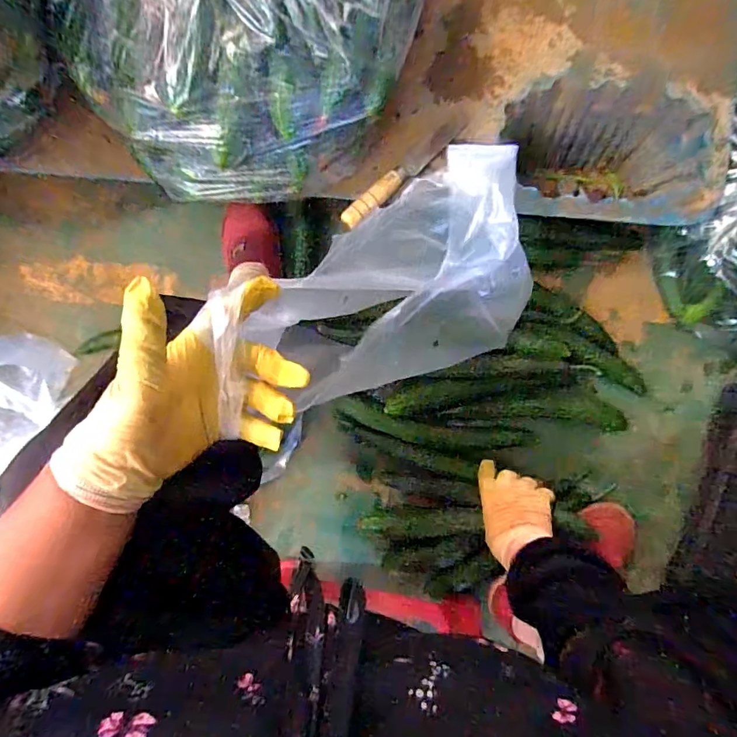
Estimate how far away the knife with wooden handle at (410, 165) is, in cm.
54.0
